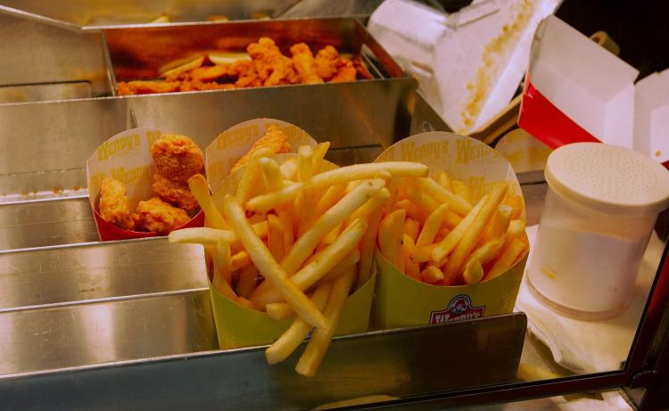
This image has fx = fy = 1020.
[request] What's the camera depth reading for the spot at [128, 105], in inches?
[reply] Approx. 39.1 inches
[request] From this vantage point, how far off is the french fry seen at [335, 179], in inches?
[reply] Approx. 25.6 inches
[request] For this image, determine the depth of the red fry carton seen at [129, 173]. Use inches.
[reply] Approx. 33.9 inches
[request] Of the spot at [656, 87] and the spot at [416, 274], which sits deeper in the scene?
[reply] The spot at [656, 87]
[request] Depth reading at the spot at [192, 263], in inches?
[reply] Approx. 30.6 inches
